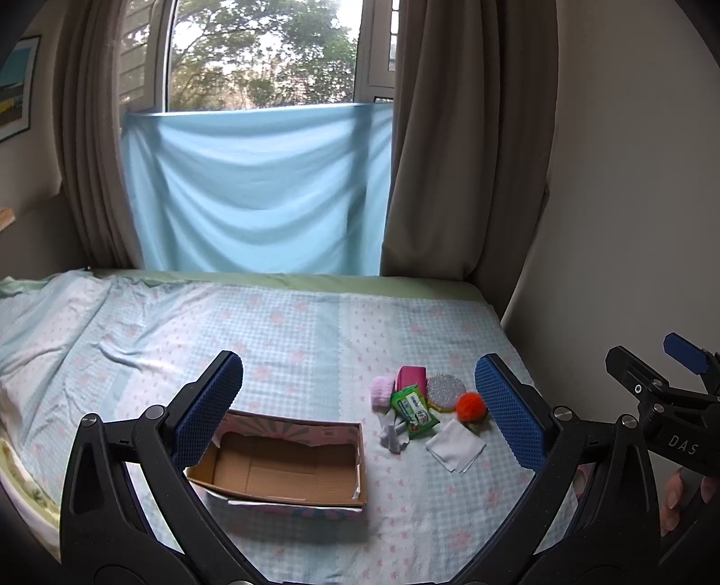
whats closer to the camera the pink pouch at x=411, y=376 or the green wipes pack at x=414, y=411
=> The green wipes pack is closer.
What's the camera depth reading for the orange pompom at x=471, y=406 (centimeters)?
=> 55.2 cm from the camera.
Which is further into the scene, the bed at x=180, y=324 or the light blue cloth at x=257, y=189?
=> The light blue cloth is further.
